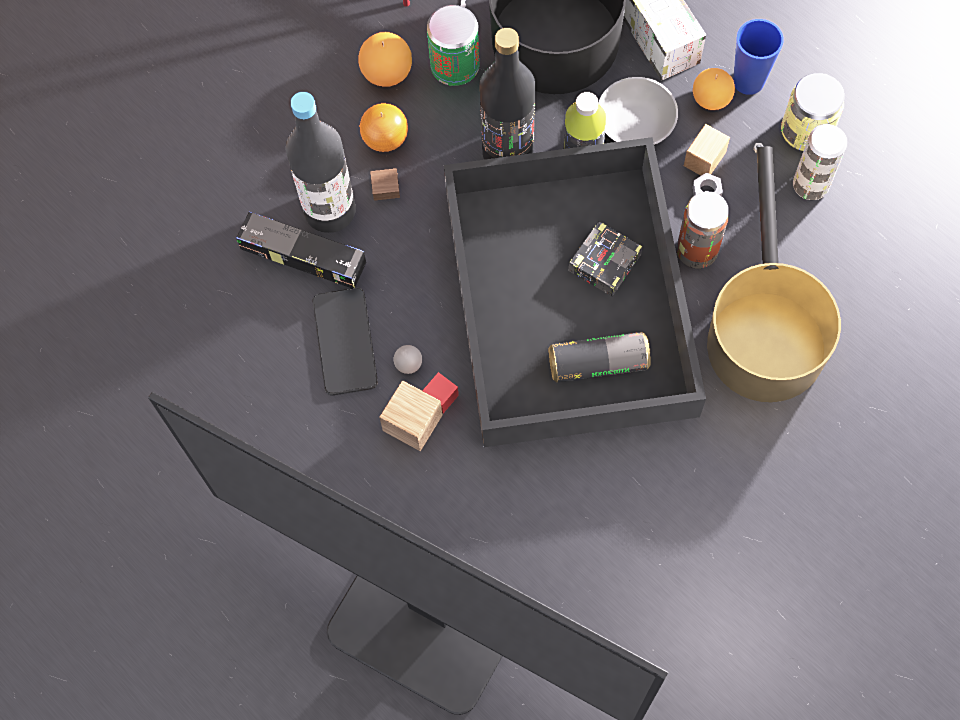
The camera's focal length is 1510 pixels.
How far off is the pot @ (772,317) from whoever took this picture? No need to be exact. About 2.1 meters.
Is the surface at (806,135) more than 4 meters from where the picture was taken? No
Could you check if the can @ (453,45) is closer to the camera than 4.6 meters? Yes
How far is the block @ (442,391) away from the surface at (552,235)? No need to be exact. approx 0.3 meters
